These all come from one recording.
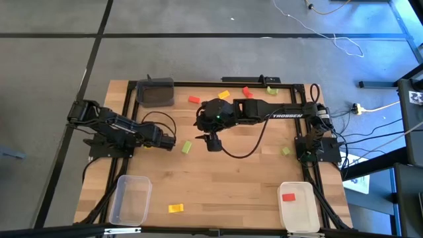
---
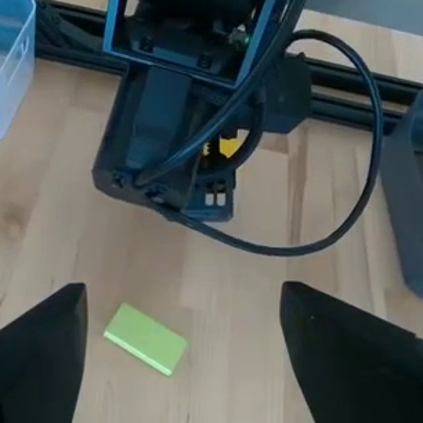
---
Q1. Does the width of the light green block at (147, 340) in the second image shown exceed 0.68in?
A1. Yes.

